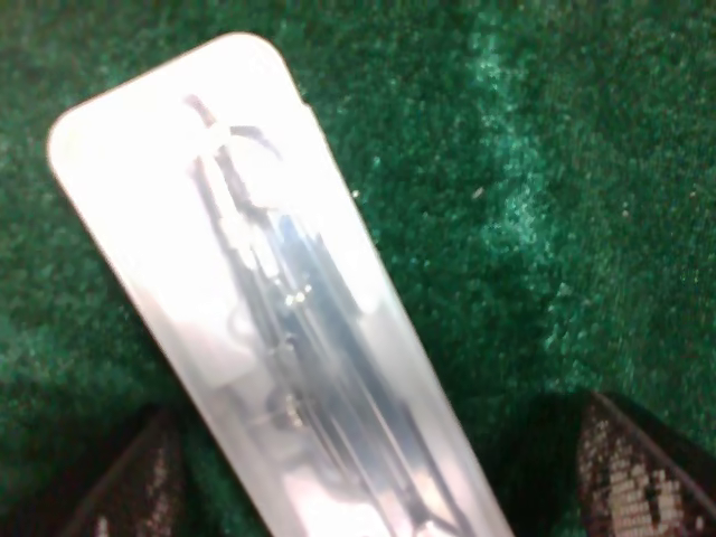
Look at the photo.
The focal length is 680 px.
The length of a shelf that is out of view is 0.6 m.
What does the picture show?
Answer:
It shows a close-up of a shiny, whitish plastic object lying on green fabric-like material between the tips of a gripper.
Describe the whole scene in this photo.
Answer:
A long, whitish, translucent plastic object with rounded corners lies diagonally on a dark green, fuzzy surface. Its glossy surface shows bright reflections and darker lines along its middle. Blurry, dark, textured gripper fingertips poke in at the two lower corners.
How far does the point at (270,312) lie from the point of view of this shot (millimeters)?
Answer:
108 mm
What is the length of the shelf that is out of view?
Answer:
0.6 m
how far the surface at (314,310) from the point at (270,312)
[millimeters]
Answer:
7 mm
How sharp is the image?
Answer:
Somewhat blurry and soft
